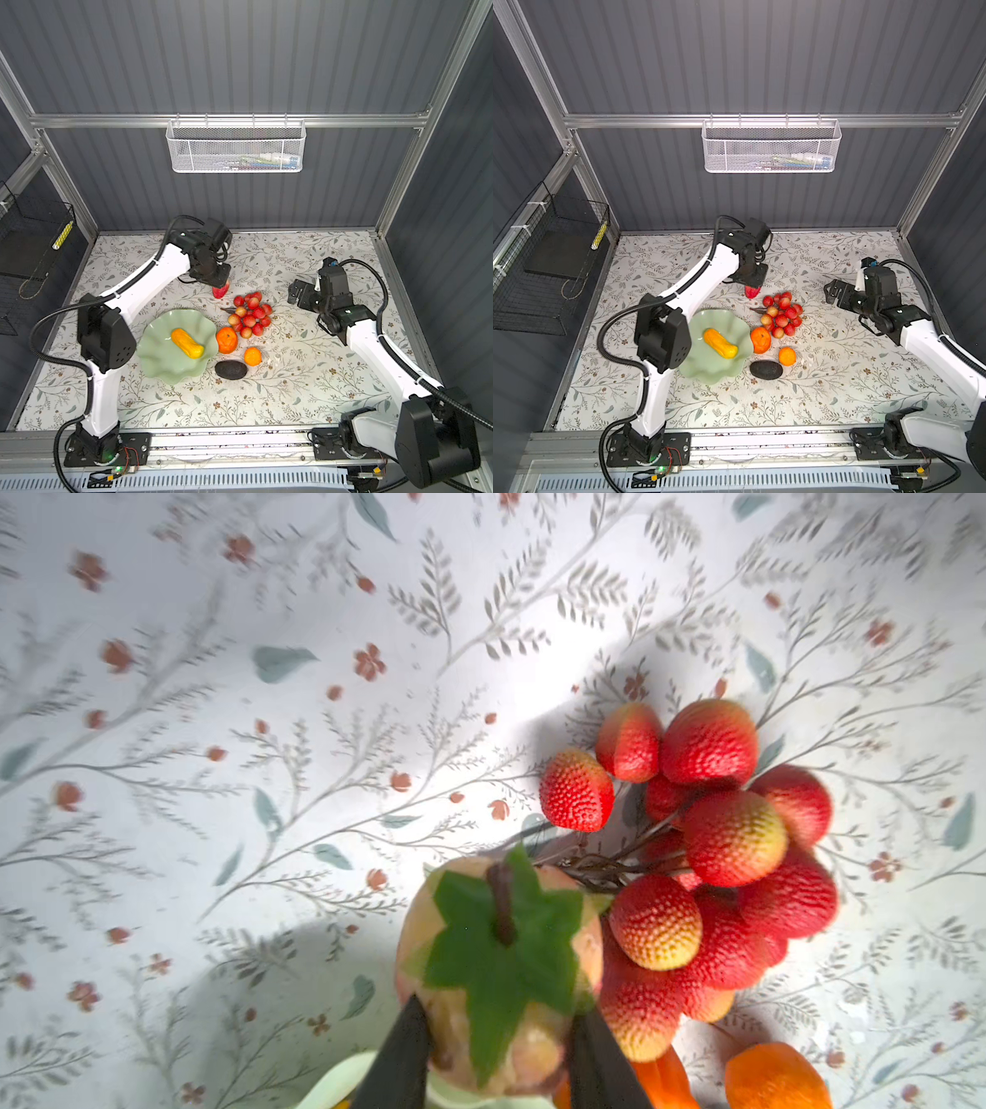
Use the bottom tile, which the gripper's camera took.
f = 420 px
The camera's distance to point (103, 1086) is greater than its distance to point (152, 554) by 47 mm.
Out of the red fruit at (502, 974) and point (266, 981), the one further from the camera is point (266, 981).
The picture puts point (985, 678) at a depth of 231 mm.
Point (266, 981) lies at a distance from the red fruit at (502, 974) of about 215 mm.
